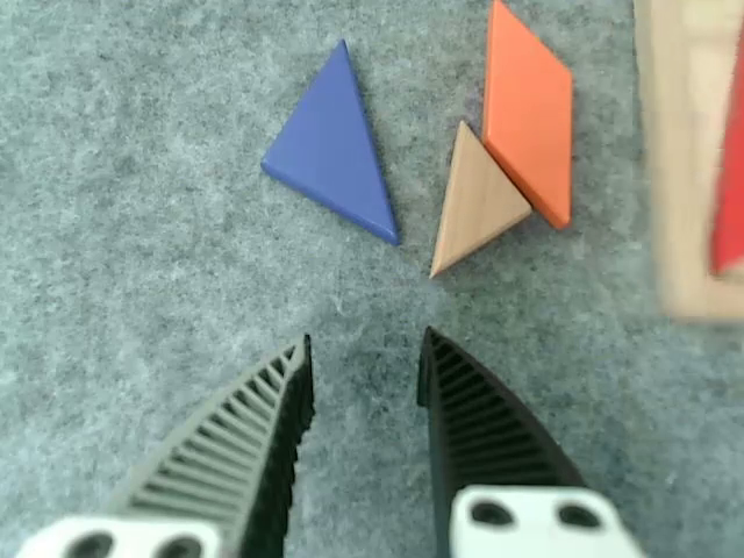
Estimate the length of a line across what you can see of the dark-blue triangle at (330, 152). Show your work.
True size ≈ 3.3 cm
Edges: (264, 171), (374, 141)
Size in the image = sqrt((374 - 264)^2 + (171 - 141)^2) = 114 px
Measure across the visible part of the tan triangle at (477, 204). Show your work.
True size ≈ 2.4 cm
Edges: (444, 198), (529, 214)
Size in the image = sqrt((529 - 444)^2 + (214 - 198)^2) = 86 px
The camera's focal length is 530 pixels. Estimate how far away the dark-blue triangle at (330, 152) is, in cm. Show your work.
Distance from the camera = focal length * true size / size in the image = 530 * 3.3 / 114 = 15.3 cm
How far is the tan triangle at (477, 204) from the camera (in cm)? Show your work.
Distance from the camera = focal length * true size / size in the image = 530 * 2.4 / 86 = 14.8 cm
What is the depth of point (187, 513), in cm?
7.9
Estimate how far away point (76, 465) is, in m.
0.146
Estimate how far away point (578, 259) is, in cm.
15.5
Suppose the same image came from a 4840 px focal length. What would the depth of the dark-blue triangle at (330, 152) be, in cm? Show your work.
Distance from the camera = focal length * true size / size in the image = 4840 * 3.3 / 114 = 140.1 cm
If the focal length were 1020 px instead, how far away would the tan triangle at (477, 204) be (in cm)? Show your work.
Distance from the camera = focal length * true size / size in the image = 1020 * 2.4 / 86 = 28.5 cm
